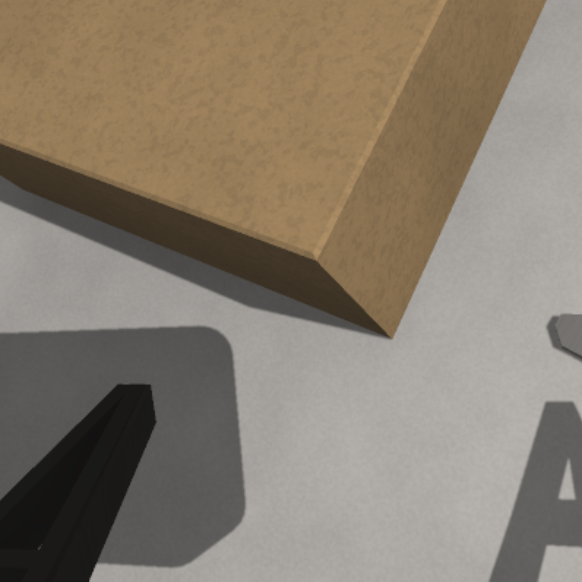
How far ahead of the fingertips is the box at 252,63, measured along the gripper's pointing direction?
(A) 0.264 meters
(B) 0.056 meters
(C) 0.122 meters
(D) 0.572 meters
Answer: B
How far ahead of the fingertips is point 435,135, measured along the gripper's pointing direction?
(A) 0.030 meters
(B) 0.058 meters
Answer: B
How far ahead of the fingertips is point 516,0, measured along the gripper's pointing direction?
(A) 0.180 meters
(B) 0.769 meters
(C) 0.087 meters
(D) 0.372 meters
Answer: C
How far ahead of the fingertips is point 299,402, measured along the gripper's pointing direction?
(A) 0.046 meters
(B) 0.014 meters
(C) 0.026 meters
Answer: A
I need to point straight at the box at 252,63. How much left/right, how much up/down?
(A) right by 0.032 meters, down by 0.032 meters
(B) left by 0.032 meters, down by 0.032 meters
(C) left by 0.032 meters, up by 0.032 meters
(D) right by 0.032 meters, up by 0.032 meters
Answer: C
